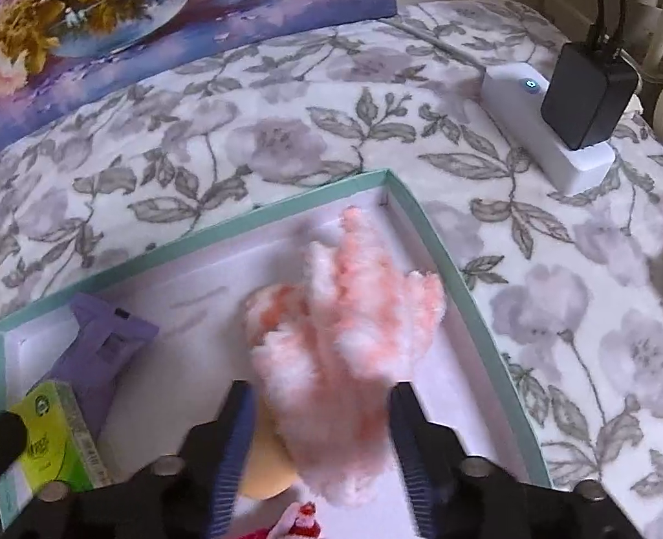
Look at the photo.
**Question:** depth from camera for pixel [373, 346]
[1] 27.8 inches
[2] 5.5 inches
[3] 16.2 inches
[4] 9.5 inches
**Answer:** [2] 5.5 inches

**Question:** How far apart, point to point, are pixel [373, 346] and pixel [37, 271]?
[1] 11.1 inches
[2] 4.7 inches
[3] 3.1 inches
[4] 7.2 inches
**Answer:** [1] 11.1 inches

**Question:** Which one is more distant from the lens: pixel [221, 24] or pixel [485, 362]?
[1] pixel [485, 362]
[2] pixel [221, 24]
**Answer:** [2] pixel [221, 24]

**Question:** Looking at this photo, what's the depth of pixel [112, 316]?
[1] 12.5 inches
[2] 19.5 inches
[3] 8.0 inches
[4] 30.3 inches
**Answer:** [3] 8.0 inches

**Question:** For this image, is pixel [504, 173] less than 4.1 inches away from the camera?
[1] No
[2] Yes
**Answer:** [1] No

